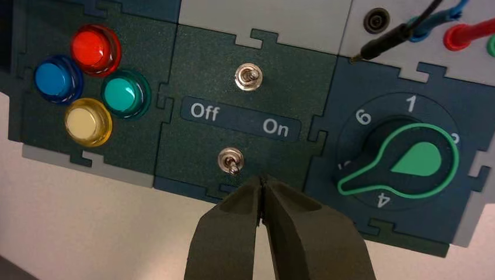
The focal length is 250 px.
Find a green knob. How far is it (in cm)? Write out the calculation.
Location: (409, 163)
Edges: (396, 194), (400, 125)
Apparent size = √((400 - 396)² + (194 - 125)²) = 69 px
Real size ≈ 3.8 cm
Depth = focal length × real size / apparent size = 250 × 3.8 / 69 = 13.8 cm
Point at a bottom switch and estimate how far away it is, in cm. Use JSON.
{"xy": [230, 160], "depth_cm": 16.3}
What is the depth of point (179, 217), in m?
0.252
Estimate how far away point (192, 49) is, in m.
0.155
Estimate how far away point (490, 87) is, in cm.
14.1
